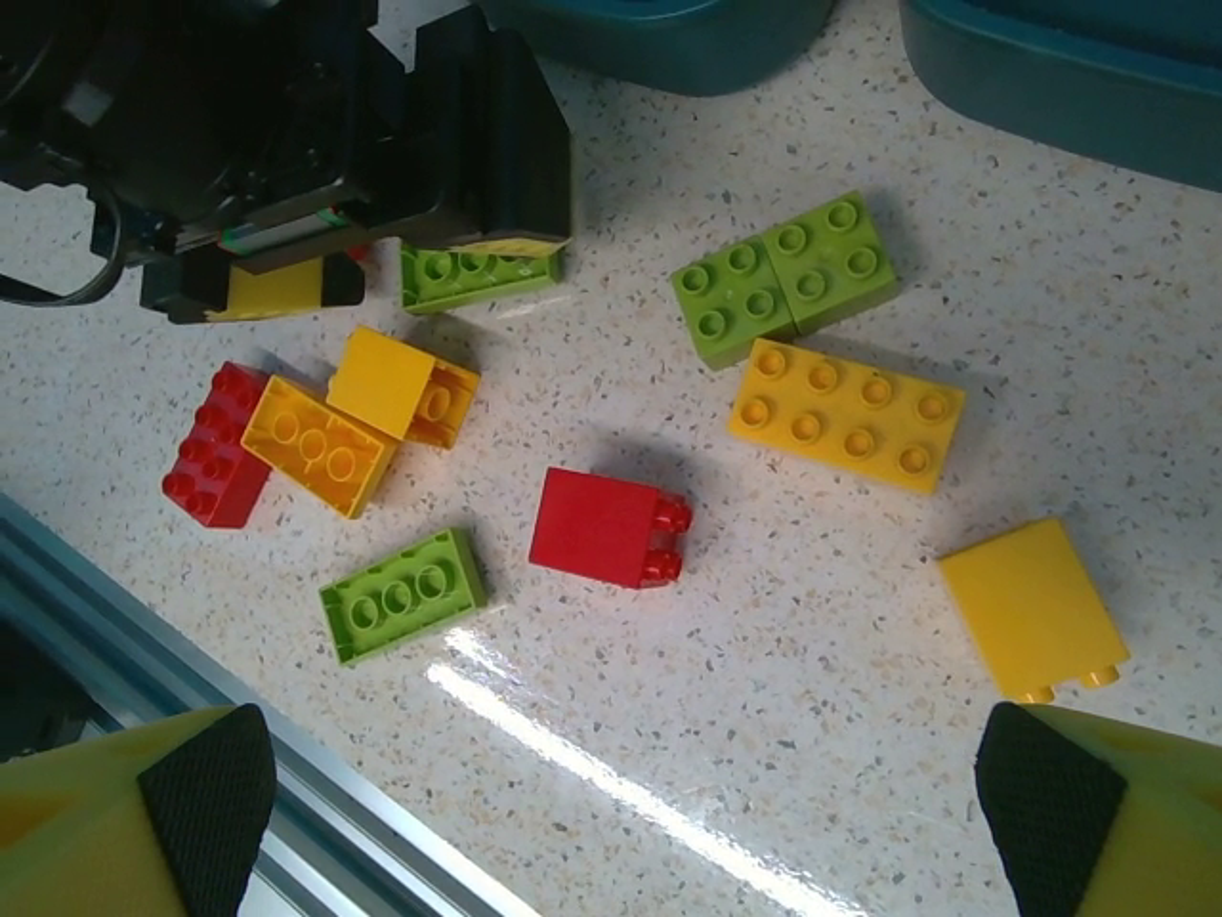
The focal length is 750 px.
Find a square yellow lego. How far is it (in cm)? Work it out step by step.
Position in the image: (1033, 610)
Edges: (998, 537), (1067, 678)
Apparent size = sqrt((1067 - 998)**2 + (678 - 537)**2) = 157 px
True size ~ 3.8 cm
Distance from the camera = focal length * true size / apparent size = 750 * 3.8 / 157 = 18.2 cm
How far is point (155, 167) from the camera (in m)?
0.17
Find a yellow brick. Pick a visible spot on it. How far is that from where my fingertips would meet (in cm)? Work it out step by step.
Where the fingertips would meet: pixel (625, 744), depth ~ 9.3 cm
Yellow brick: pixel (413, 396), depth ~ 26.1 cm
Ahead = object depth - fingertip depth = 26.1 - 9.3 = 16.8 cm
Right of the fingertips ~ -7.1 cm
Down from the fingertips ~ -5.9 cm
Distance = sqrt(ahead**2 + right**2 + down**2) = sqrt(16.8**2 + (-7.1)**2 + (-5.9)**2) = 19.2 cm
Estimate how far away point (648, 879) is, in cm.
24.7
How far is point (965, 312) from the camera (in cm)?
23.1
